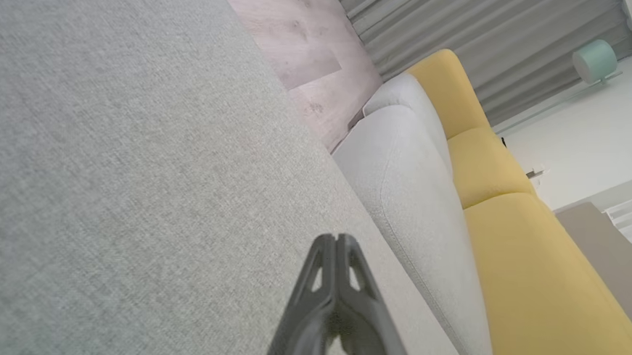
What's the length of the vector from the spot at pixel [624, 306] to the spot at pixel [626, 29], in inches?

About 117.8 in.

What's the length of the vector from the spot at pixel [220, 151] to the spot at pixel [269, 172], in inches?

About 1.8 in.

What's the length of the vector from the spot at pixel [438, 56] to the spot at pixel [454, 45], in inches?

About 31.9 in.

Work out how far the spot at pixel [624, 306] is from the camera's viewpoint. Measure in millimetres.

About 1078 mm.

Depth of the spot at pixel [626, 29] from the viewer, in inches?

About 115.8 in.

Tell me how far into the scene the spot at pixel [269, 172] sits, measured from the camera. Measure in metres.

About 0.261 m.

